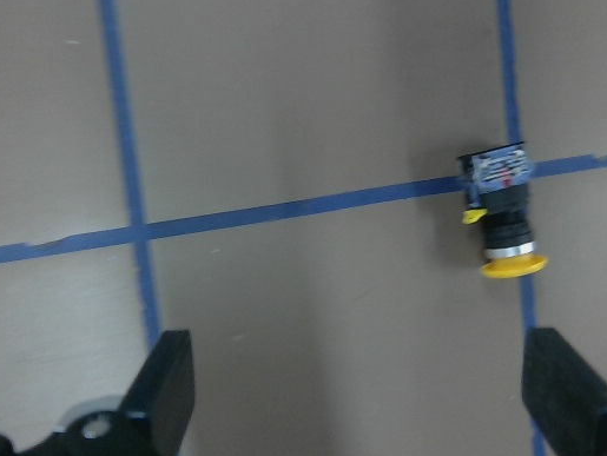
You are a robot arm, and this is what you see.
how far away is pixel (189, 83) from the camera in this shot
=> 32.7 centimetres
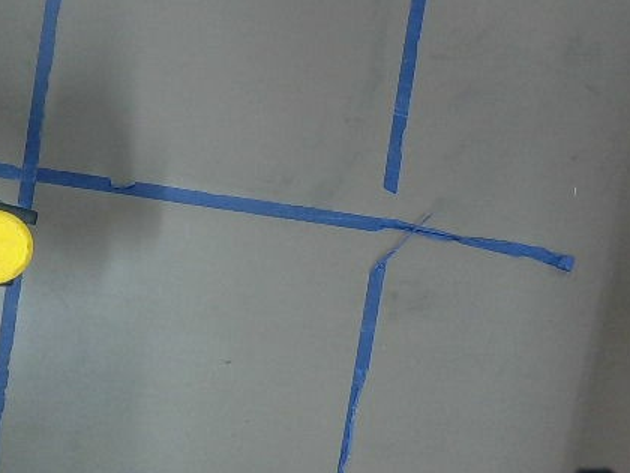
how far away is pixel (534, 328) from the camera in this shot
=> 48.9 centimetres
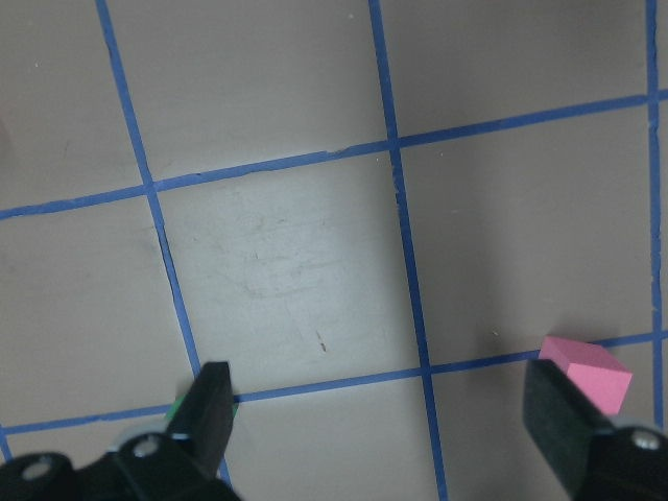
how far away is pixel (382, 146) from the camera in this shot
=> 45.9 centimetres
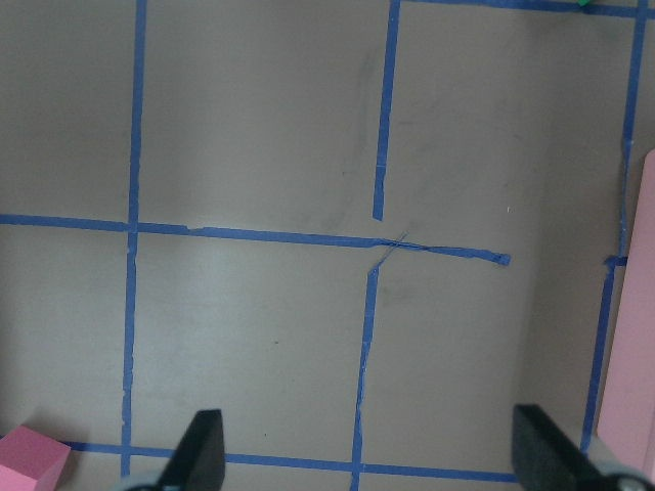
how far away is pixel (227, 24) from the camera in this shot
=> 45.1 centimetres
